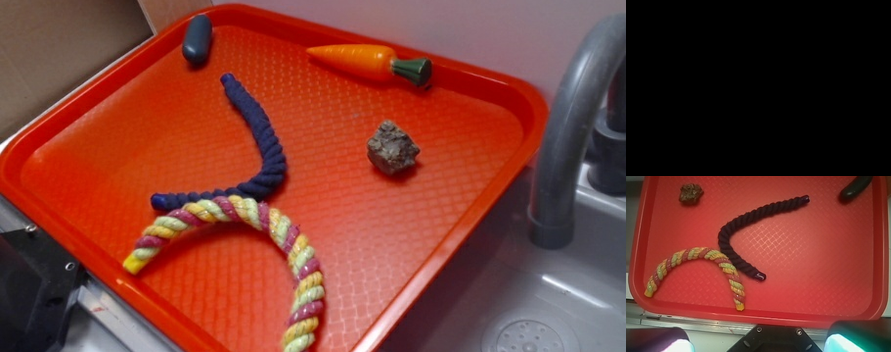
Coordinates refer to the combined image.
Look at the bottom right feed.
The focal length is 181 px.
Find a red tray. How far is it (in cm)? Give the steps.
Pixel: (823, 285)
Endpoints: (637, 221), (888, 243)
Apparent size = √((888 − 637)² + (243 − 221)²) = 252 px
True size ≈ 41.1 cm
Depth = focal length × true size / apparent size = 181 × 41.1 / 252 = 29.5 cm
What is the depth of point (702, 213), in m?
0.299
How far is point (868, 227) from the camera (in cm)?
28.7
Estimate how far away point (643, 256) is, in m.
0.294
